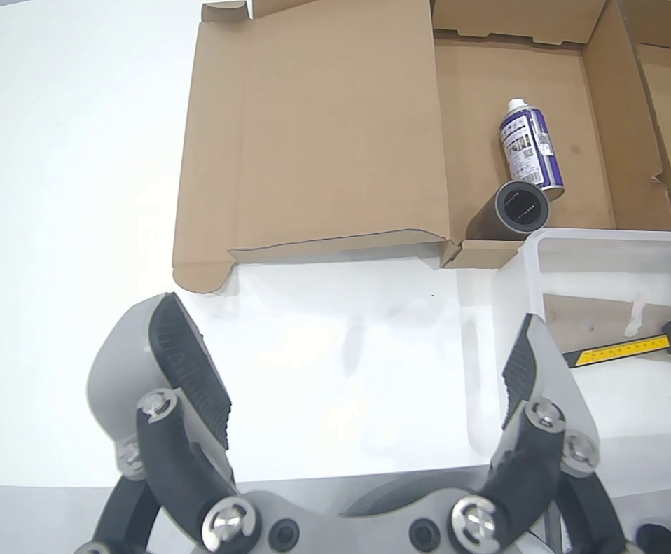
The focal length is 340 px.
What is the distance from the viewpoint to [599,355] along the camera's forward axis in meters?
0.311

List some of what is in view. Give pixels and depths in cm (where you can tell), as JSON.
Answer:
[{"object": "digital caliper", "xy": [647, 342], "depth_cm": 31.2}, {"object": "clear plastic bin", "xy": [614, 243]}, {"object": "spray can", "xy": [530, 144], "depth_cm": 32.8}, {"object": "black tube", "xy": [509, 216]}]

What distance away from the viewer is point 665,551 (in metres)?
0.258

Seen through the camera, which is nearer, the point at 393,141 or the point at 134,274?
the point at 393,141

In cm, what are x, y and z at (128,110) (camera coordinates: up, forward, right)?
(19.3, 39.5, -23.9)

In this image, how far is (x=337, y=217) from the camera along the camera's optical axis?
0.315 metres

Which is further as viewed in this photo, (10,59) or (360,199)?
(10,59)

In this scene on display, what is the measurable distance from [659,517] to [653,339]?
179 mm

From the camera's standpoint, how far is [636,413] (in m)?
0.304

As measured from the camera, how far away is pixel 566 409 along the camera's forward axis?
0.268ft

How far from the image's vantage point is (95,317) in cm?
33.8

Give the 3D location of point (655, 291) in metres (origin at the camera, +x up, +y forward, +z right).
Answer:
(-0.014, 0.334, 0.349)

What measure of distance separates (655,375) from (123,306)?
553 millimetres

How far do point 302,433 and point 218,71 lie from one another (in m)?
0.408

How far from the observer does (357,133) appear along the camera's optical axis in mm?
331

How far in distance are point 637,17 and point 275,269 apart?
53.9 cm

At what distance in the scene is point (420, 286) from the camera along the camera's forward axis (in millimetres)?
340

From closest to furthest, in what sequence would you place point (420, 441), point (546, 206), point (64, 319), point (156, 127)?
point (546, 206)
point (420, 441)
point (64, 319)
point (156, 127)
